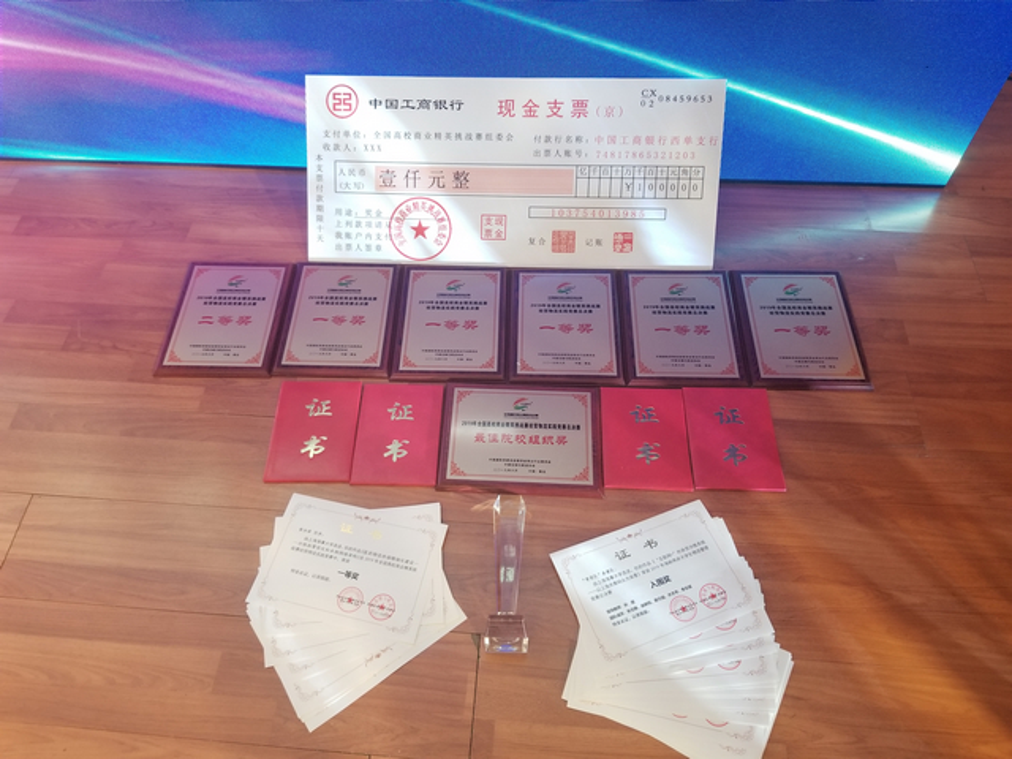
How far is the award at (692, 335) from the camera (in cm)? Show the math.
Edges: (627, 336), (736, 336)
Real size ~ 22.9 cm
Size in pixels = 736 - 627 = 109 px
Focal length ~ 760 px
Distance from the camera = focal length * real size / size in pixels = 760 * 22.9 / 109 = 159.7 cm
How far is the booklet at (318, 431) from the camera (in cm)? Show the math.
Edges: (312, 380), (312, 482)
Real size ~ 19.7 cm
Size in pixels = 482 - 380 = 102 px
Distance from the camera = focal length * real size / size in pixels = 760 * 19.7 / 102 = 146.8 cm
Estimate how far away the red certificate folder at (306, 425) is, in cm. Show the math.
Edges: (312, 380), (312, 482)
Real size ~ 19.7 cm
Size in pixels = 482 - 380 = 102 px
Distance from the camera = focal length * real size / size in pixels = 760 * 19.7 / 102 = 146.8 cm
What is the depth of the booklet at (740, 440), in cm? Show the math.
Edges: (734, 387), (734, 490)
Real size ~ 19.7 cm
Size in pixels = 490 - 387 = 103 px
Distance from the camera = focal length * real size / size in pixels = 760 * 19.7 / 103 = 145.4 cm
